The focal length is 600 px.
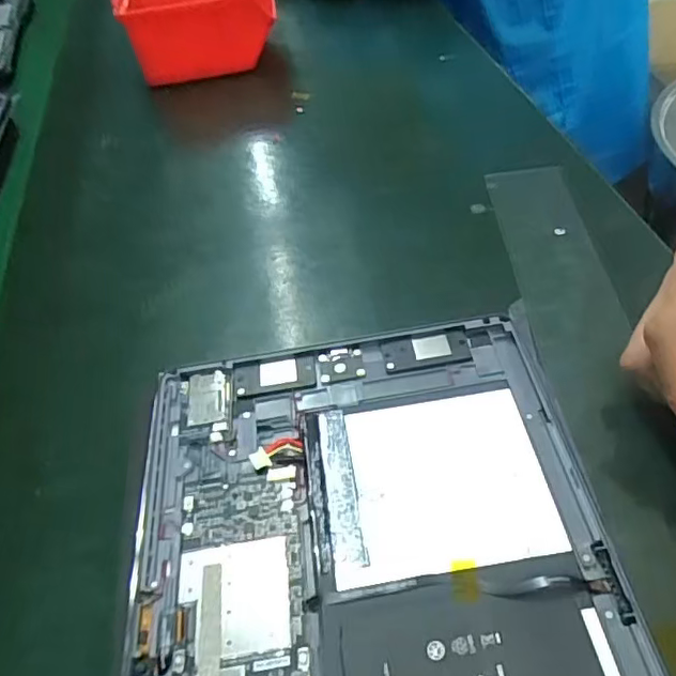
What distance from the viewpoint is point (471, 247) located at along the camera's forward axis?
36.6 centimetres

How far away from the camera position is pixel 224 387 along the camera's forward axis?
279 millimetres

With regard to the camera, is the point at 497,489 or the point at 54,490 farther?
the point at 54,490

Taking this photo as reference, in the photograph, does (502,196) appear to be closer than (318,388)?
No

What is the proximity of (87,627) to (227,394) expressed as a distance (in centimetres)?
10.6

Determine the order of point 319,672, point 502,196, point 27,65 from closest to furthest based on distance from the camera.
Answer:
point 319,672 < point 502,196 < point 27,65

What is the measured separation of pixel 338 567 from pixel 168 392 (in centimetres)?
11.6

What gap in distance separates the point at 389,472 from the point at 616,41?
0.881m

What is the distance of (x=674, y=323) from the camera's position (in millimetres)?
225

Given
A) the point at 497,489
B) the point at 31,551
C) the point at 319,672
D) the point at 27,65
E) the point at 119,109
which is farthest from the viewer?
the point at 27,65

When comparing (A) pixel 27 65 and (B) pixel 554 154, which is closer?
(B) pixel 554 154

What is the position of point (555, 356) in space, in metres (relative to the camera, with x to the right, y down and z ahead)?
(0.111, 0.010, 0.300)

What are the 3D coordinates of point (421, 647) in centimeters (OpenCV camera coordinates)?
(2.7, 10.1, 19.4)

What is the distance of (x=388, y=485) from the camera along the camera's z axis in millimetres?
235

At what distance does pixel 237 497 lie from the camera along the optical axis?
0.789 ft

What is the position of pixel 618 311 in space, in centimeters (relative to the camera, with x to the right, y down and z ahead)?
(14.8, -1.4, 31.0)

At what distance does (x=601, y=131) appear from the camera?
3.003 feet

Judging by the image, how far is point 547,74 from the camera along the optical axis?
2.677 ft

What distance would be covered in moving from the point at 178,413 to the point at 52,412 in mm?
96

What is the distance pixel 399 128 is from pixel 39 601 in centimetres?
78.0

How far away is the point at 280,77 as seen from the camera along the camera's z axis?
1.912 feet

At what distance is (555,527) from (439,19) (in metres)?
0.662

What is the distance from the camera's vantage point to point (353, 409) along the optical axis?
261 mm
